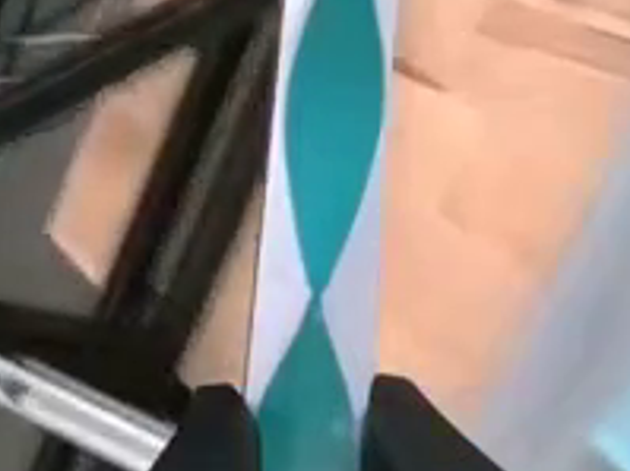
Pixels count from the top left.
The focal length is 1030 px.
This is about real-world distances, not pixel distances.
Measure the straight-line distance from the point at (441, 169) to the point at (397, 267). Don't use digits. Four centimetres.
Compute the depth of the point at (397, 267) in camera coordinates. Don't use digits. Forty-four centimetres.
Give the depth of the point at (397, 235) relative to the camera. Don't use digits. Forty-four centimetres.
Taking depth into account, what's the distance between the point at (397, 235) and the point at (603, 71)? Don't use digits. Eleven centimetres.
The point at (102, 162) is how far from the point at (93, 295)? Don't use digits. Ten centimetres.
Is it the point at (112, 153) or the point at (603, 71) that's farther from the camera? The point at (112, 153).
